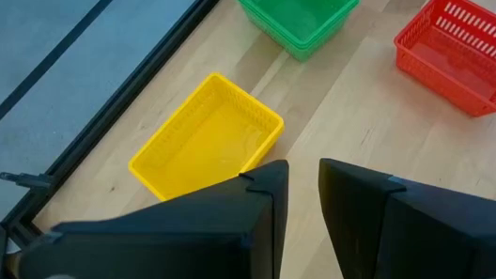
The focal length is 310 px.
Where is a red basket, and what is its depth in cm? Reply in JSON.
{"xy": [472, 55], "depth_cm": 42.9}
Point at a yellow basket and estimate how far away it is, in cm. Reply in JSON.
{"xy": [210, 144], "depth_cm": 39.3}
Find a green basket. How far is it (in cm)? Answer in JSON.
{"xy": [299, 0], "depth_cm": 47.0}
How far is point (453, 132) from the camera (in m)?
0.391
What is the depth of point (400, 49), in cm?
39.0
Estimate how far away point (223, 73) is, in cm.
45.0
